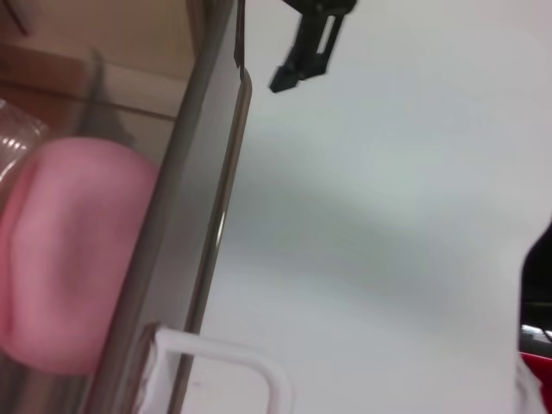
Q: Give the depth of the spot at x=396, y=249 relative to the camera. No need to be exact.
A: The camera's distance to the spot at x=396, y=249 comes out to 40 cm.
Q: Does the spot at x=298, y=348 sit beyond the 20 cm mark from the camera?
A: yes
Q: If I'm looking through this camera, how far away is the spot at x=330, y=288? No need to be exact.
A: The camera is separated from the spot at x=330, y=288 by 39 cm.
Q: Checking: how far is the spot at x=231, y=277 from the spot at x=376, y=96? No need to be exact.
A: From the spot at x=231, y=277 to the spot at x=376, y=96 it is 18 cm.
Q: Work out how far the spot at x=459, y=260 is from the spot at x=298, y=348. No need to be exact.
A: Straight-line distance, the spot at x=459, y=260 to the spot at x=298, y=348: 14 cm.
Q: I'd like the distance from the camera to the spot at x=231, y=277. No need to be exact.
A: The camera is separated from the spot at x=231, y=277 by 38 cm.
